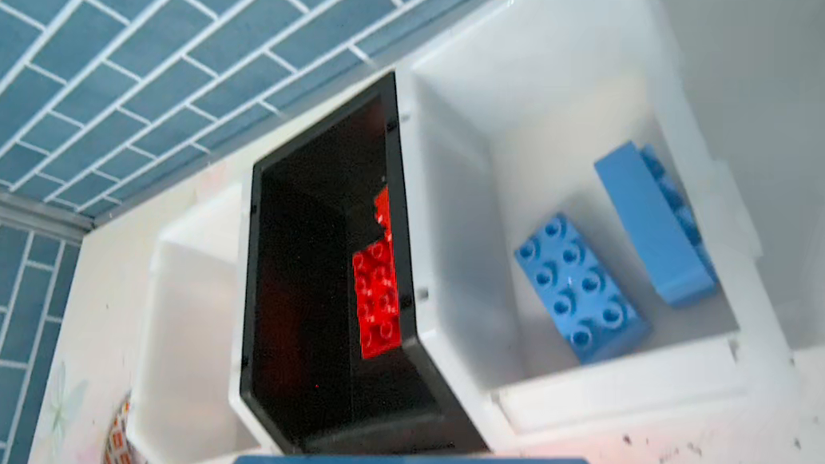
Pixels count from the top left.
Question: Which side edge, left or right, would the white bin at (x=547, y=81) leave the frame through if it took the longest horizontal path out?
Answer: left

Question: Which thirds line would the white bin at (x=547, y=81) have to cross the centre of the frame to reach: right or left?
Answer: left

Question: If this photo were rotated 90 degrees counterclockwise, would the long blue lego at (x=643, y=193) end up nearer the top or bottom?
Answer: top

